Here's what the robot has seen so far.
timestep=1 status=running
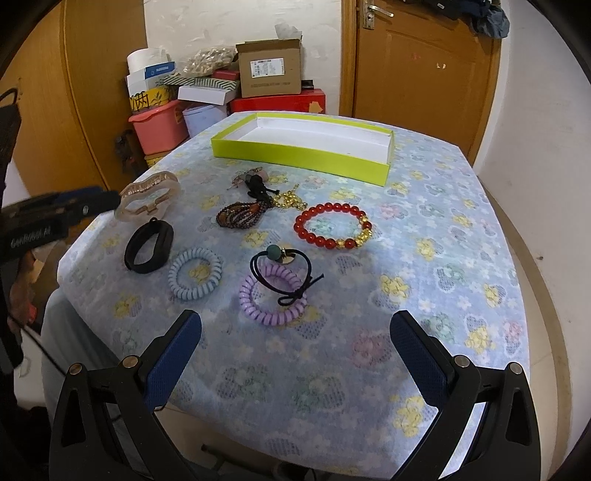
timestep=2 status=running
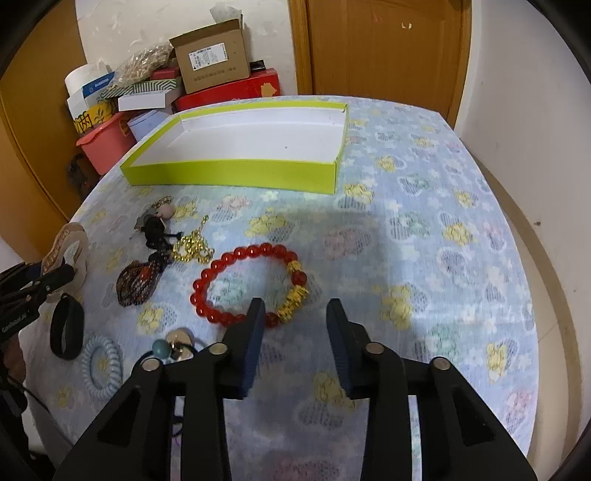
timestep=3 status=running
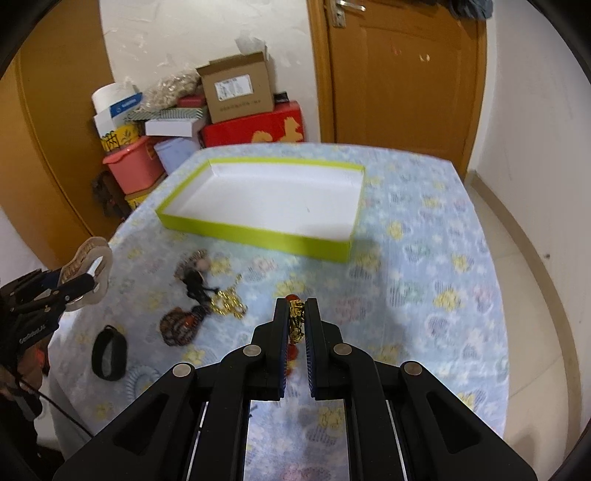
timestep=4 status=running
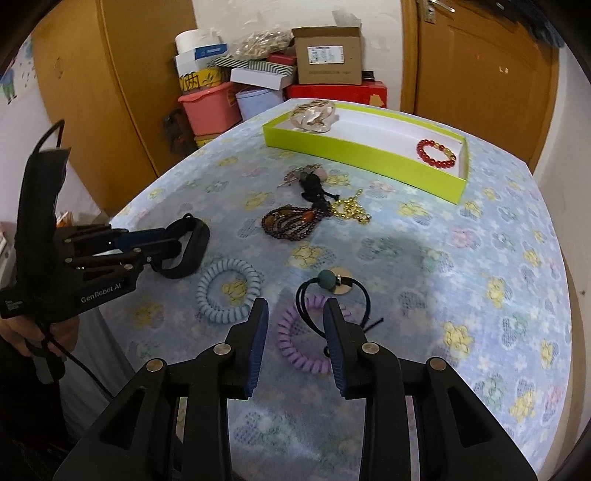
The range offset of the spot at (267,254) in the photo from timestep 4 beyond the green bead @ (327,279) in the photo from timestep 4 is 33 millimetres.
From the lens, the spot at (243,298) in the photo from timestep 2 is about 142 millimetres away.
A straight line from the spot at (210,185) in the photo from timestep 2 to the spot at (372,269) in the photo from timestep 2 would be 174 millimetres long.
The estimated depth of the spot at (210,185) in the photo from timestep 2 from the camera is 215 millimetres.
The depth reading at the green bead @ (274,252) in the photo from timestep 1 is 191 millimetres.
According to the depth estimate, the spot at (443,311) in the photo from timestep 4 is 134 millimetres from the camera.
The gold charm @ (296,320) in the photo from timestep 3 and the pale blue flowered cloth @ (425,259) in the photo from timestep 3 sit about 174 millimetres from each other.
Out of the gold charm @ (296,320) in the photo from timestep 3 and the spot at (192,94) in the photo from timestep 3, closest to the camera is the gold charm @ (296,320) in the photo from timestep 3.
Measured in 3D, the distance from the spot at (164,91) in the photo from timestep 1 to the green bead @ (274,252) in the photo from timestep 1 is 941 millimetres.
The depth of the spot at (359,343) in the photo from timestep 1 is 147 millimetres.
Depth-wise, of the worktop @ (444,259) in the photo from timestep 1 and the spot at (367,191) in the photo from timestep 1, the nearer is the worktop @ (444,259) in the photo from timestep 1.
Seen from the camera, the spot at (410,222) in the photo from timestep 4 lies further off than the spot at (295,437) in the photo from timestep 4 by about 93 millimetres.
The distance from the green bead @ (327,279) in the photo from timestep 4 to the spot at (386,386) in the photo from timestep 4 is 99 millimetres.
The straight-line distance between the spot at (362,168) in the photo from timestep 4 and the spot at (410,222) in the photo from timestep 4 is 95 millimetres.
